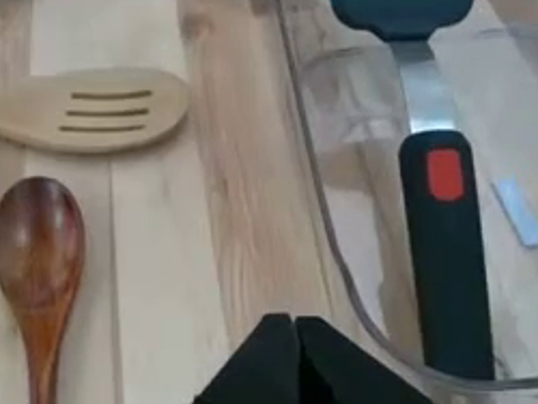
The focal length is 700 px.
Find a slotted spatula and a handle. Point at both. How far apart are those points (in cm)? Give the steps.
Slotted spatula: pixel (87, 112), depth: about 36.4 cm
Handle: pixel (446, 250), depth: about 24.8 cm
Offset across the image: about 16.5 cm
Depth offset = 36.4 - 24.8 = 11.6 cm
Distance = sqrt(offset across the image^2 + depth offset^2) = sqrt(16.5^2 + 11.6^2) = 20.2 cm
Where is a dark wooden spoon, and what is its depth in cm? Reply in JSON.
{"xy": [39, 222], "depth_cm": 29.7}
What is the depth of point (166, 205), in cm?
33.0
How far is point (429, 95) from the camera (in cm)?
27.6
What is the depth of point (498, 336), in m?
0.277
